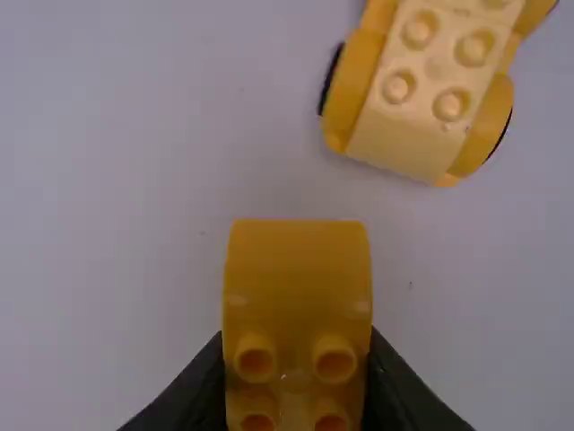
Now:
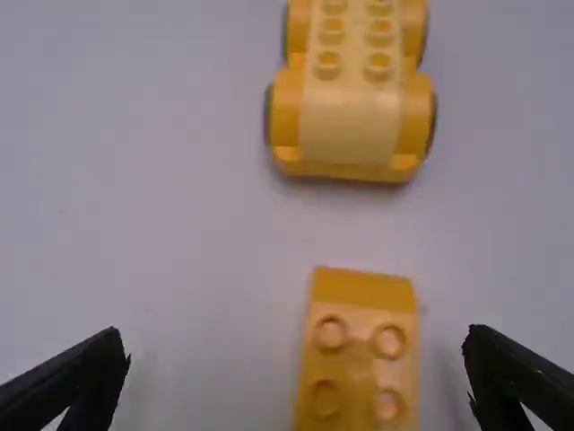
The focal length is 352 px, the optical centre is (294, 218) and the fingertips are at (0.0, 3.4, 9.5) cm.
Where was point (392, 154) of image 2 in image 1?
[441, 173]
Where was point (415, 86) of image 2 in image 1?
[494, 102]
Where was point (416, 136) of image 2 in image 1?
[472, 160]
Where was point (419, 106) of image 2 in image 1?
[488, 129]
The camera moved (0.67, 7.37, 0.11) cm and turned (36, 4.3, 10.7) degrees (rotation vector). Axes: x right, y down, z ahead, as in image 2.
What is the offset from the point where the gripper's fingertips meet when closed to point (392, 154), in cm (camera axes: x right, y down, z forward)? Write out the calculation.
Same point in image 1: (441, 173)
Lens distortion: small
With the camera's turn undone = (441, 173) rotated by (-36, -4.3, -10.7) degrees = (434, 379)
Shift in y = 379 - 154 = 225 px
Pixels from centre = 379 - 218 = 161 px
Depth = (focal length × move down - pixels from centre × move ahead) / shift = (352 × 7.37 - 161 × 0.11) / 225 = (2594.24 - 17.71) / 225 = 2576.53 / 225 = 11.5 cm
Right of the camera = (x - centre x) × depth / focal length = (392 - 294) × 11.5 / 352 = 3.2 cm
Down from the camera = (y - centre y) × depth / focal length = (154 - 218) × 11.5 / 352 = -2.1 cm
Offset = (right, down, depth) - fingertips = (3.2, -2.1, 11.5) - (0.0, 3.4, 9.5) = (3.2, -5.5, 2.0) cm
Between the fingers? no
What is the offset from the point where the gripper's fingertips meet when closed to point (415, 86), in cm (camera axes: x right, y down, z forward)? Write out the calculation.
Same point in image 1: (494, 102)
Lens distortion: small
With the camera's turn undone = (494, 102) rotated by (-36, -4.3, -10.7) degrees = (452, 298)
Shift in y = 298 - 86 = 212 px
Pixels from centre = 298 - 218 = 80 px
Depth = (focal length × move down - pixels from centre × move ahead) / shift = (352 × 7.37 - 80 × 0.11) / 212 = (2594.24 - 8.8) / 212 = 2585.44 / 212 = 12.2 cm
Right of the camera = (x - centre x) × depth / focal length = (415 - 294) × 12.2 / 352 = 4.2 cm
Down from the camera = (y - centre y) × depth / focal length = (86 - 218) × 12.2 / 352 = -4.6 cm
Offset = (right, down, depth) - fingertips = (4.2, -4.6, 12.2) - (0.0, 3.4, 9.5) = (4.2, -8.0, 2.7) cm
Between the fingers? no
